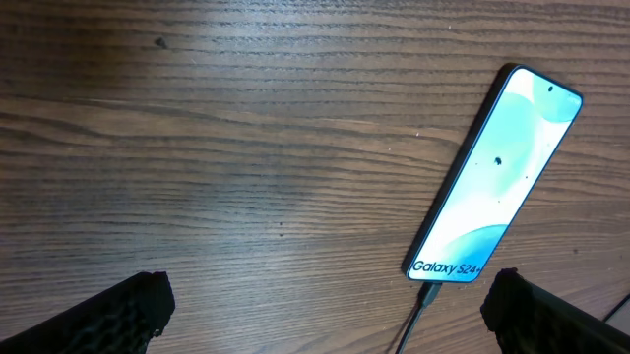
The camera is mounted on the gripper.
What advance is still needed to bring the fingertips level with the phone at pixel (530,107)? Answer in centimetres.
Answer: 12.6 centimetres
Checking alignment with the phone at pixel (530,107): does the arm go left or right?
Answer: right
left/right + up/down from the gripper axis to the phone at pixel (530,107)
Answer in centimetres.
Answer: 13.4 centimetres right, 2.5 centimetres up
